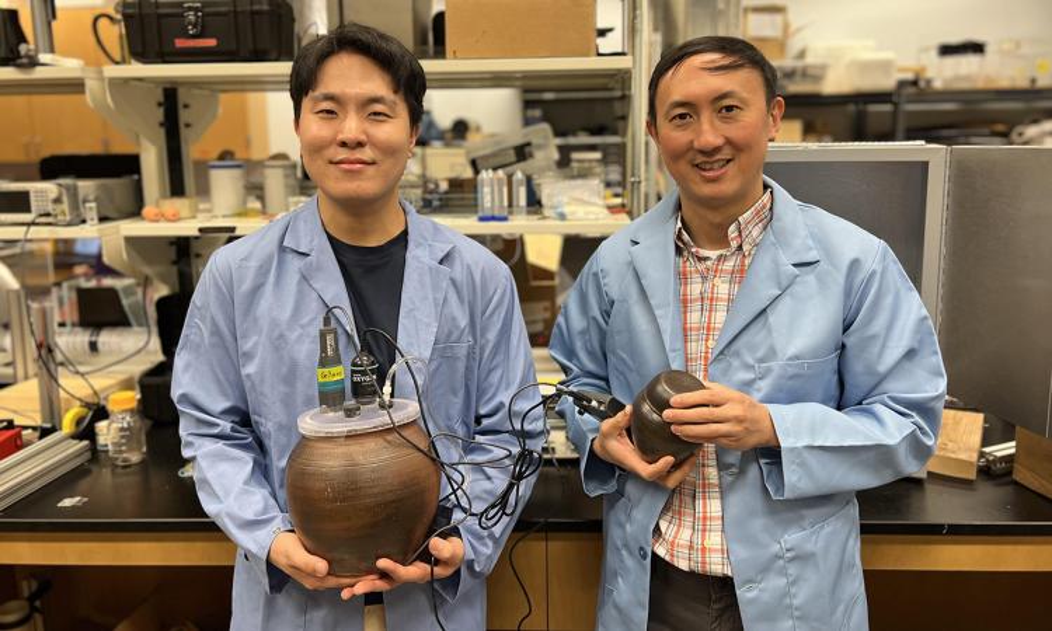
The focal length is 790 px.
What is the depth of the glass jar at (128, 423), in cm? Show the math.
Endpoints: (124, 390), (127, 466)
True span ≈ 18.1 cm
Apparent span = √((127 − 124)² + (466 − 390)²) = 76 px
Depth = focal length × true span / apparent span = 790 × 18.1 / 76 = 188.1 cm
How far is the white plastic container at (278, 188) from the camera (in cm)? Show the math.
Endpoints: (279, 160), (280, 214)
True span ≈ 15.1 cm
Apparent span = √((280 − 279)² + (214 − 160)²) = 54 px
Depth = focal length × true span / apparent span = 790 × 15.1 / 54 = 220.9 cm
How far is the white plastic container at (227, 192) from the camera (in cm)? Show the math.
Endpoints: (227, 160), (227, 216)
True span ≈ 15.6 cm
Apparent span = 216 − 160 = 56 px
Depth = focal length × true span / apparent span = 790 × 15.6 / 56 = 220.1 cm
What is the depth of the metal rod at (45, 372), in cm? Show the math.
Endpoints: (39, 300), (53, 428)
True span ≈ 32.7 cm
Apparent span = √((53 − 39)² + (428 − 300)²) = 129 px
Depth = focal length × true span / apparent span = 790 × 32.7 / 129 = 200.3 cm
